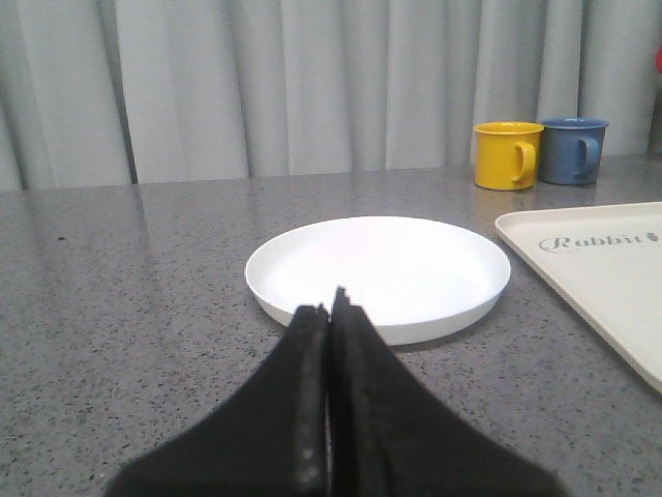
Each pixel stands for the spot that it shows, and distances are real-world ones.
Estimate the distance that separates the point at (252, 55) and the point at (628, 414).
57.5 cm.

quick q: the point at (252, 55) under 100 cm from the cam?
Yes.

Tell me the distance between the camera and the point at (262, 99).
67.9 cm.

How much is the distance from the point at (395, 38) to the point at (341, 161)?
17.2 cm.

How far back from the lens is the point at (341, 437)?
8.5 cm.

Please report the distance between the lens and the point at (395, 38).
65.2 cm.

Is the point at (341, 161) less than 150 cm away from where the picture was taken?
Yes.

how far the point at (262, 99) from the point at (95, 129)
21.9 cm.

